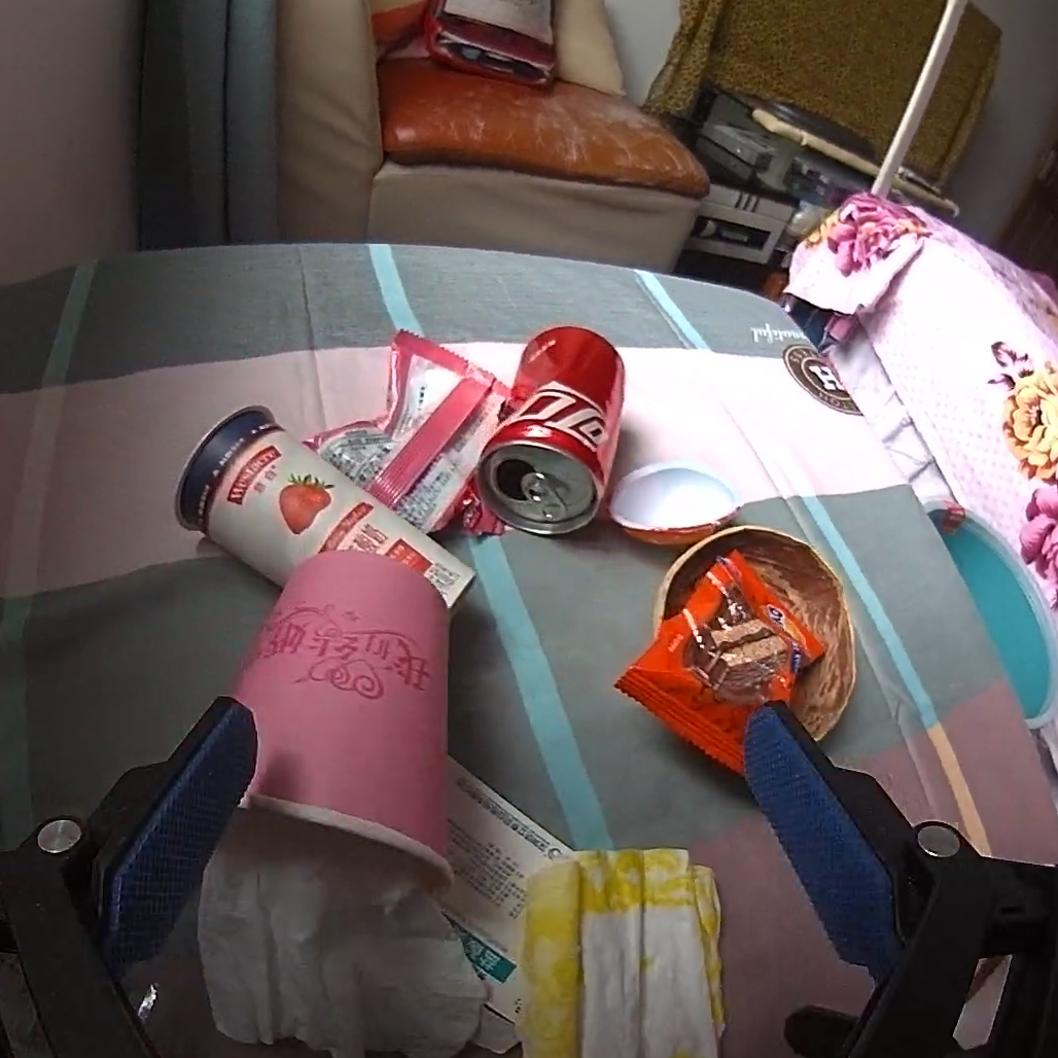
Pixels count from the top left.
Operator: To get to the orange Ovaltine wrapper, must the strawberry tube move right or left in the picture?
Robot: right
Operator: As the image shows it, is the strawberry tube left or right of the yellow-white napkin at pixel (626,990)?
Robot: left
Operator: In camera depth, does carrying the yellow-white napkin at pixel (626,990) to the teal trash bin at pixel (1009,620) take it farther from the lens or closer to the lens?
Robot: farther
